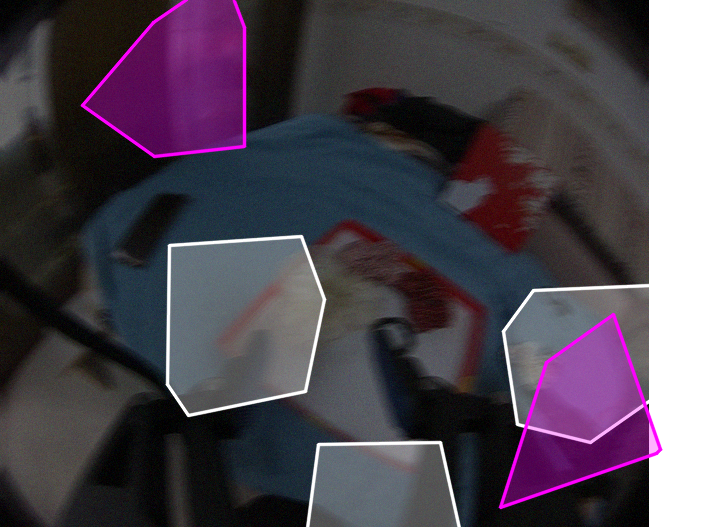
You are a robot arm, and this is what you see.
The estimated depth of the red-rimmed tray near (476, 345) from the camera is 0.283m.
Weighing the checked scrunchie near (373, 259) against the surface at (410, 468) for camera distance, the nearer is the surface at (410, 468).
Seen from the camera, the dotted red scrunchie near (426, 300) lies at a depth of 0.302m.
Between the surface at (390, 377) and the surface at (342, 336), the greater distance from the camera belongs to the surface at (342, 336).
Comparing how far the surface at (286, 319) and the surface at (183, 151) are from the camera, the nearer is the surface at (286, 319).
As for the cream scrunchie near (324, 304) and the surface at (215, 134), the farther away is the surface at (215, 134).
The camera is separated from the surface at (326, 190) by 0.455m.
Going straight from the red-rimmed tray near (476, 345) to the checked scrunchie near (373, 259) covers 0.188m.
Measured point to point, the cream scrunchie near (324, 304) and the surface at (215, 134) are 0.887m apart.
